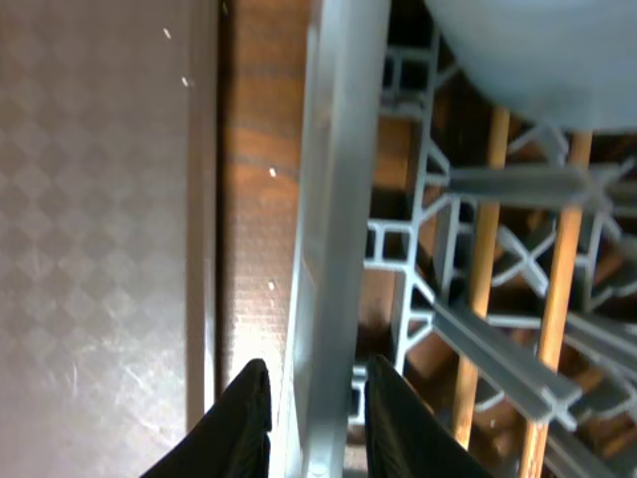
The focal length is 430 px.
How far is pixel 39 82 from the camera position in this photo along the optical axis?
0.173 m

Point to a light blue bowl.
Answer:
(579, 53)

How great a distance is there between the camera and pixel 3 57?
17.1 cm

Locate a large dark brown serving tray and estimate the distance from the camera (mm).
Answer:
(47, 266), 182 mm

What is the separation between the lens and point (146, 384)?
0.191 m

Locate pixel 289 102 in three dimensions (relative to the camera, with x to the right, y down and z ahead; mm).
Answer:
(-12, -57, 179)

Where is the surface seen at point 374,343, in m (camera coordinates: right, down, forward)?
(0.025, 0.046, 0.191)

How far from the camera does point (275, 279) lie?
0.617ft

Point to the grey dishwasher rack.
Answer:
[333,199]

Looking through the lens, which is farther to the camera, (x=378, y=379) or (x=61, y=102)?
(x=61, y=102)

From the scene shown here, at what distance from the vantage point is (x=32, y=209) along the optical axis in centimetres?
17.8

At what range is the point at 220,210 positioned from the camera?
0.183 m

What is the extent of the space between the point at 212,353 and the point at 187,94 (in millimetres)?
111

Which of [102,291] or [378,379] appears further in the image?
[102,291]

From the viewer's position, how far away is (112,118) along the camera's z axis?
0.174 meters

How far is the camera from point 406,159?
0.601ft

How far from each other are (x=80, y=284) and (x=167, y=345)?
0.046 meters

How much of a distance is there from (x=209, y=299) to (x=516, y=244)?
13.1 centimetres

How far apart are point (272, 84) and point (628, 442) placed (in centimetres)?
22.9

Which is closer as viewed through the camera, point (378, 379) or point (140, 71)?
point (378, 379)
